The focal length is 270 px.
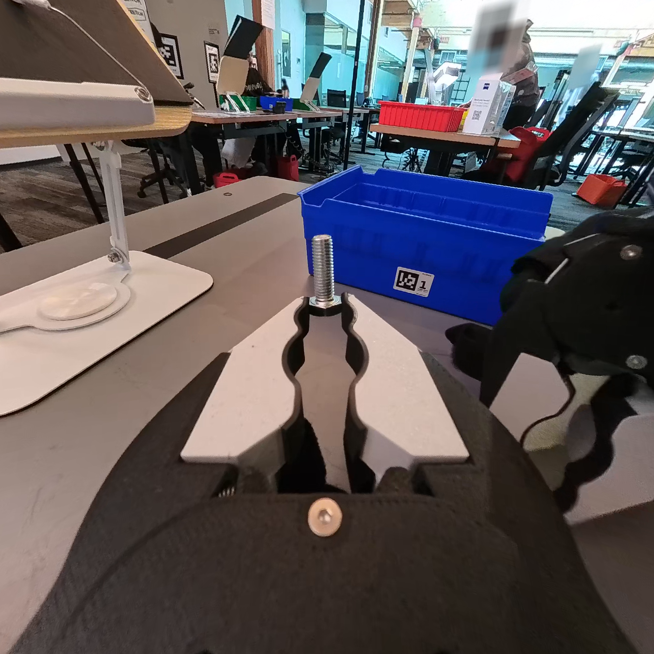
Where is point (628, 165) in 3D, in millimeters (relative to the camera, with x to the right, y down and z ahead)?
(4803, -2571, 4374)

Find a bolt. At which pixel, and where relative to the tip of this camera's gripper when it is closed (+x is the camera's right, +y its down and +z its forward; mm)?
(323, 271), offset (-2, -10, -24)

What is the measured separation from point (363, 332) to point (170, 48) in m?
3.993

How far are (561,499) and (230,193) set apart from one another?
70.6 cm

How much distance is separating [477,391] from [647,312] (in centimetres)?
14.6

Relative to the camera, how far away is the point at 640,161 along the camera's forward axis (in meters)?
4.101

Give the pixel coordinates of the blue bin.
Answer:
(442, 247)

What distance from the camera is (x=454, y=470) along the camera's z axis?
6.0cm

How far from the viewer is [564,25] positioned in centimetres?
444.9

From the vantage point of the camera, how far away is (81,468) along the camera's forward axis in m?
0.170

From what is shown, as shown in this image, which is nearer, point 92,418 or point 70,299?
point 92,418

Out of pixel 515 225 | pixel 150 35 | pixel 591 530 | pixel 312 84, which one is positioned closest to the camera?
pixel 591 530

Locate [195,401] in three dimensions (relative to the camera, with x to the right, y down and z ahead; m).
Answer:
(-0.037, 0.021, 0.076)

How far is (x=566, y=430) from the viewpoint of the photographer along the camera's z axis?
8.37 inches

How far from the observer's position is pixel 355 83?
9.676ft

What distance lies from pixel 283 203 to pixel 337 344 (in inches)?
17.56

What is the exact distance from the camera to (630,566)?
15.0 centimetres

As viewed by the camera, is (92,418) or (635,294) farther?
(92,418)

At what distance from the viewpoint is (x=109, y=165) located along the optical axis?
253 mm
